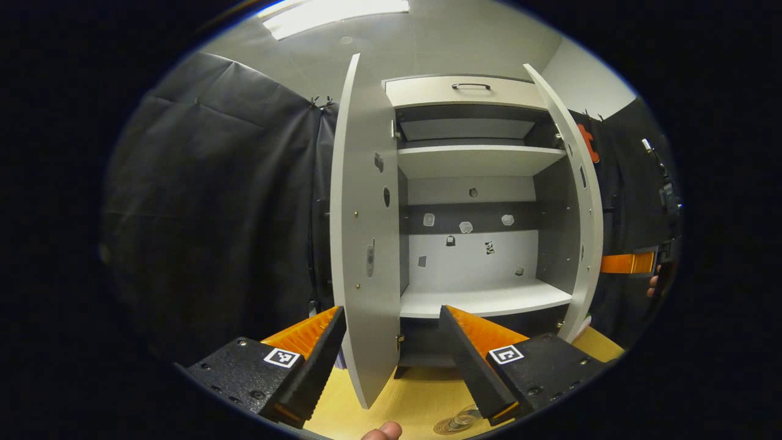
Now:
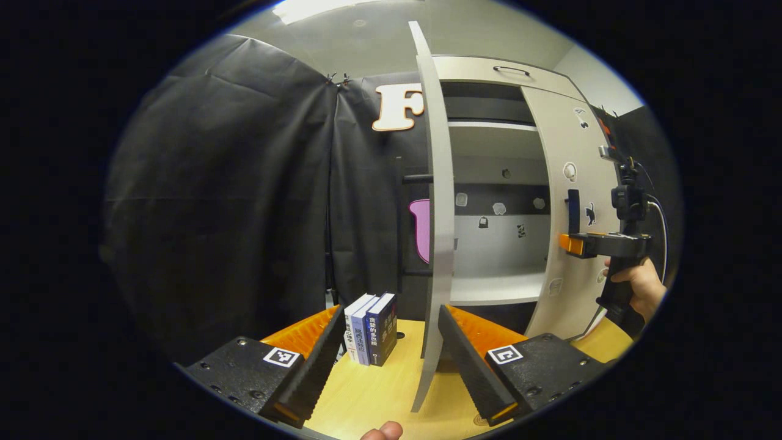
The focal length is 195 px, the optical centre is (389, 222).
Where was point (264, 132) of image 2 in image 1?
[252, 160]
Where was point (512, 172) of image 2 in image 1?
[480, 191]
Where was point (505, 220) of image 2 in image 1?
[473, 237]
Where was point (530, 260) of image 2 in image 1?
[500, 275]
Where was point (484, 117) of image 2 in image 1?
[454, 138]
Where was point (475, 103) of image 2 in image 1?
[438, 125]
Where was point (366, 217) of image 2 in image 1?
hidden
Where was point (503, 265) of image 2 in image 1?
[472, 281]
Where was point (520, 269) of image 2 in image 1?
[490, 284]
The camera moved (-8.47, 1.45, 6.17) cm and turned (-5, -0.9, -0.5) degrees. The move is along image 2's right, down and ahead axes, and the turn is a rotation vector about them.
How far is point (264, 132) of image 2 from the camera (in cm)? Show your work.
In image 1: (252, 160)
Lens distortion: too large to triangulate
Depth by eye ≈ 41.4 cm
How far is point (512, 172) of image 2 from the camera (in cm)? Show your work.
In image 1: (480, 191)
Lens distortion: too large to triangulate
Depth by eye ≈ 56.5 cm
